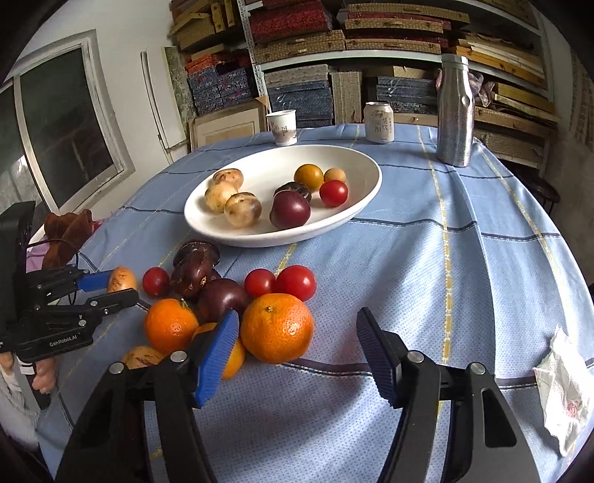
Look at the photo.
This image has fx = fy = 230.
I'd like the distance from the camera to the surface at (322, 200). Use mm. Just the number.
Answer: 251
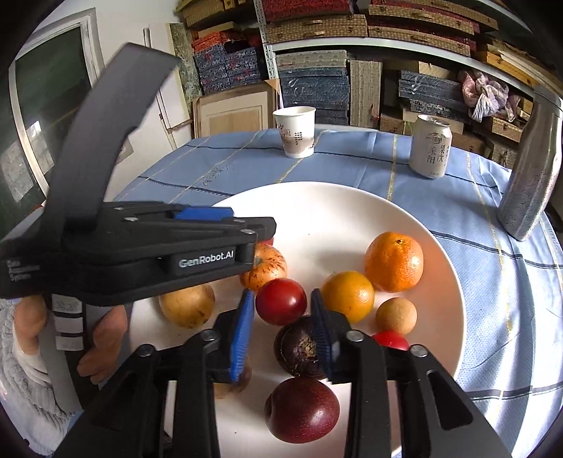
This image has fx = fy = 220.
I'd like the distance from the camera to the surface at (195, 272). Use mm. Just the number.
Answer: 78
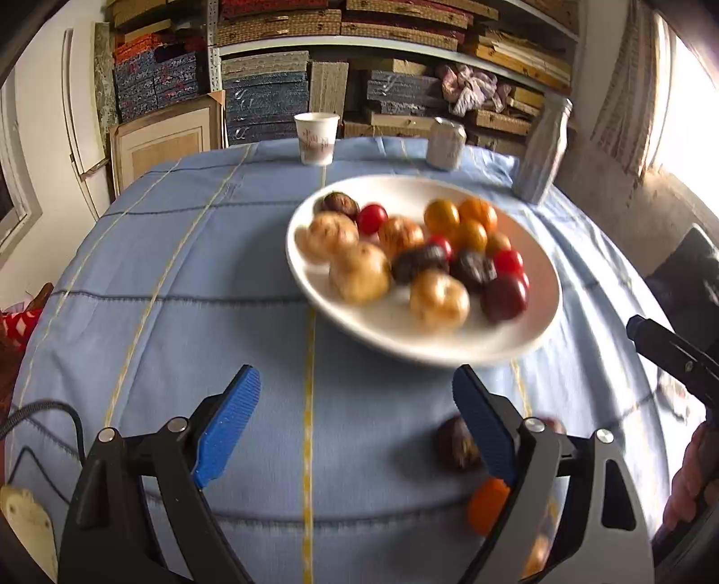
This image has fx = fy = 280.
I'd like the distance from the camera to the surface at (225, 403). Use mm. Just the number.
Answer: 81
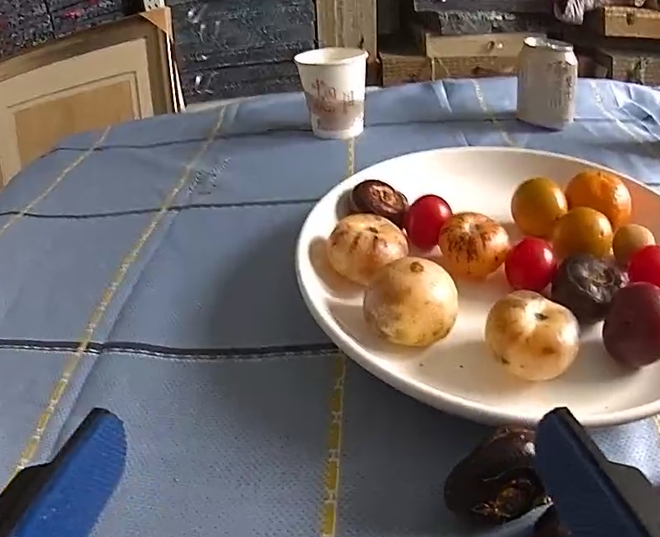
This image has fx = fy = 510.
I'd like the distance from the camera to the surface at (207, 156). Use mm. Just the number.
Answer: 495
